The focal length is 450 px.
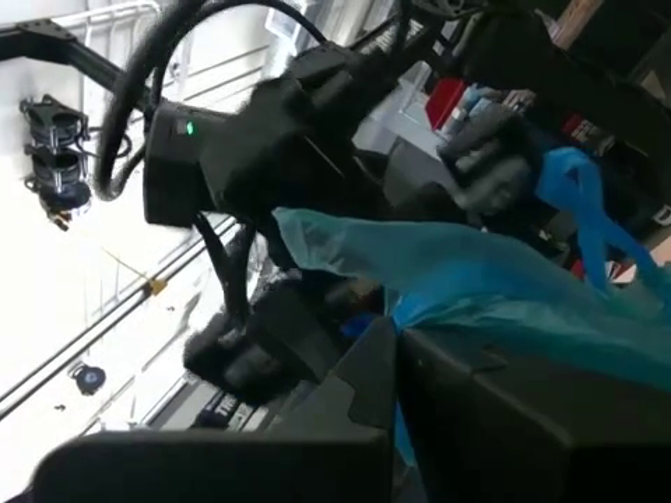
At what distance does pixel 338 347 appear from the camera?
7.23 inches

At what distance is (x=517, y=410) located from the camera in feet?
0.162

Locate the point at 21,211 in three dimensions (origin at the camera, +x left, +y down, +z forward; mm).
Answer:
(2004, -254, 2920)

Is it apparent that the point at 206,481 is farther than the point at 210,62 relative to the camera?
No

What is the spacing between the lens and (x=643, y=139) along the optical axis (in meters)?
0.462

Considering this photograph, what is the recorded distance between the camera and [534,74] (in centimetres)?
45.6

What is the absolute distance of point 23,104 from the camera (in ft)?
8.376

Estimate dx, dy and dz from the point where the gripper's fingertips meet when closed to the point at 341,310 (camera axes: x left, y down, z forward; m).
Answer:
(0.011, 0.007, 0.088)

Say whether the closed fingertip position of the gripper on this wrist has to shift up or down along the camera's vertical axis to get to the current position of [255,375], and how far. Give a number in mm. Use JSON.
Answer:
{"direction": "down", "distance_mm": 42}

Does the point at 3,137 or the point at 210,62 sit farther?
the point at 210,62

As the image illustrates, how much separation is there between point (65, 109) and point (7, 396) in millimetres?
1663

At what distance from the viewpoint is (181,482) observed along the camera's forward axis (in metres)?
0.037

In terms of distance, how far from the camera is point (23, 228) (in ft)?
9.843

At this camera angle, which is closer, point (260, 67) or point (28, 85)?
point (28, 85)

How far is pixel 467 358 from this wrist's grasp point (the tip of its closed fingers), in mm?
41

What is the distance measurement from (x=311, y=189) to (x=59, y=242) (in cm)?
371.6

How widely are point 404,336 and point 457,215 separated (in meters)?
0.114

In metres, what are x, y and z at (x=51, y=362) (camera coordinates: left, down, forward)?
(1.752, 0.686, 2.806)

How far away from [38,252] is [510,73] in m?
3.566

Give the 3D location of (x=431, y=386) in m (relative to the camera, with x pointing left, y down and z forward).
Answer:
(-0.015, 0.021, 0.069)

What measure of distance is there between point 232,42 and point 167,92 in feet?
2.622

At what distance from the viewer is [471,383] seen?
6.1 centimetres

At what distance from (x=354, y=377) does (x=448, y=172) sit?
0.511ft

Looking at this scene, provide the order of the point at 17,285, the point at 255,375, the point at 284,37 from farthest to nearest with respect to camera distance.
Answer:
the point at 284,37 > the point at 17,285 > the point at 255,375

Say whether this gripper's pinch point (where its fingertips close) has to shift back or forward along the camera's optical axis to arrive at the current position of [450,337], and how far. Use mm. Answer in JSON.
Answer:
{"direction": "back", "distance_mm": 24}

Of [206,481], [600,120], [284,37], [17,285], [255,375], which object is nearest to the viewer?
[206,481]

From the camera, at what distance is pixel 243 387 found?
0.738 feet
